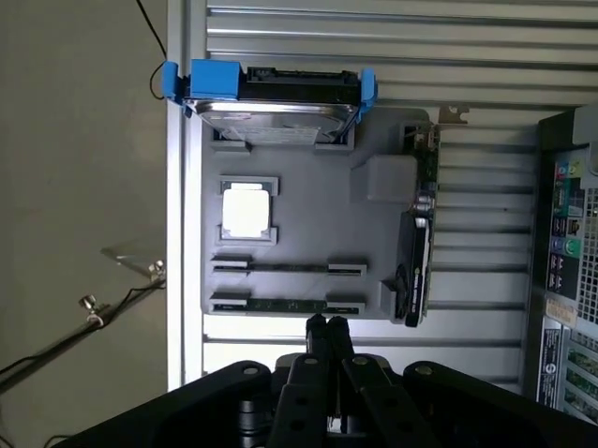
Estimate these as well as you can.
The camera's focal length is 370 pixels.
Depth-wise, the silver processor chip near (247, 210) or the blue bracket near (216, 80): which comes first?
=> the blue bracket
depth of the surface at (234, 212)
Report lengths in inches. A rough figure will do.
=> around 13 inches
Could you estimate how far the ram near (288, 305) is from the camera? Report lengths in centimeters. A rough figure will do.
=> around 35 centimeters
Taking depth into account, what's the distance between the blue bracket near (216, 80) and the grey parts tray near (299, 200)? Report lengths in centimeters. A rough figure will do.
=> around 17 centimeters
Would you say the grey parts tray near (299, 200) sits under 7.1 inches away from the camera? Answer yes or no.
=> no
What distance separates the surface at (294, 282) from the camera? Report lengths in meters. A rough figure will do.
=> around 0.36 meters
